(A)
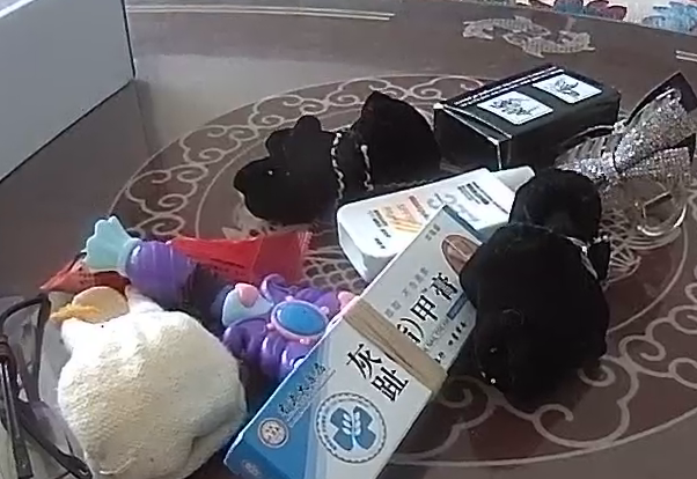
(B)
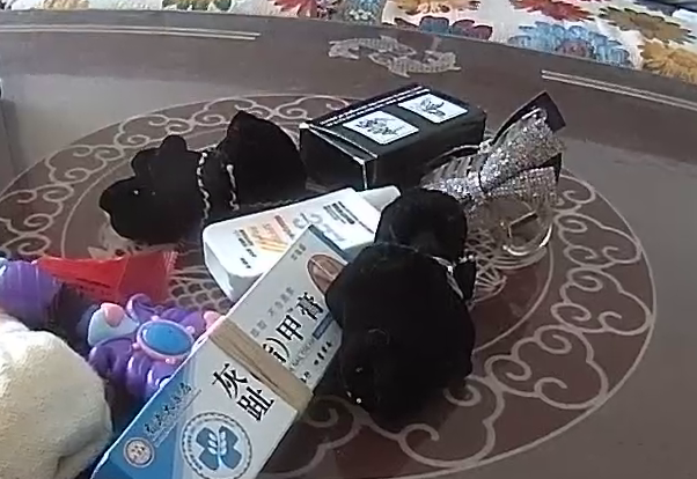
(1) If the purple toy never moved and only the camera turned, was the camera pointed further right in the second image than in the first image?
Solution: yes
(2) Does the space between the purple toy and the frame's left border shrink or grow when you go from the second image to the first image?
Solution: grow
